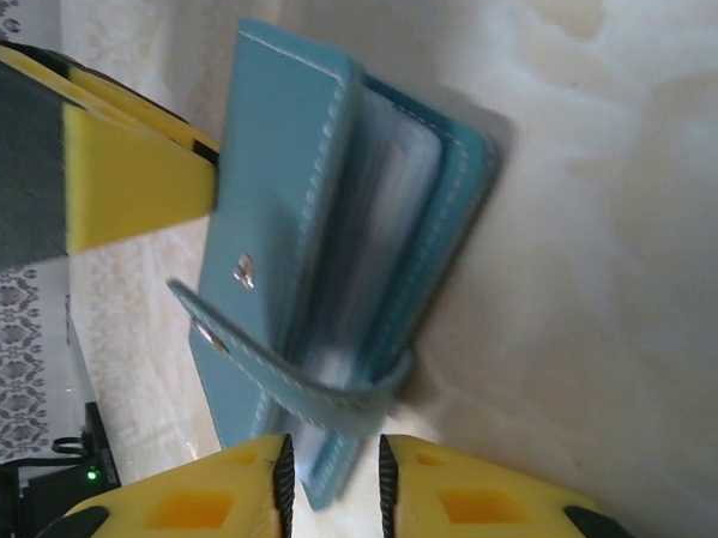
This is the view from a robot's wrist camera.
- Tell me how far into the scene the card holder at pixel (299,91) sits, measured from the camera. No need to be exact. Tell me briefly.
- Somewhere near 9 centimeters.
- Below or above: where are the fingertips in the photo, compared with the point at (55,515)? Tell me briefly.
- In the photo, the fingertips are above the point at (55,515).
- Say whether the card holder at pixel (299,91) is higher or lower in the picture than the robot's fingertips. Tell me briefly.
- In the picture, the card holder at pixel (299,91) appears higher than the robot's fingertips.
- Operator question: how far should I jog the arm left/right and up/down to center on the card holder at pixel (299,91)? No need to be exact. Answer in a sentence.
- Move the gripper 1 centimeter left and 7 centimeters up.
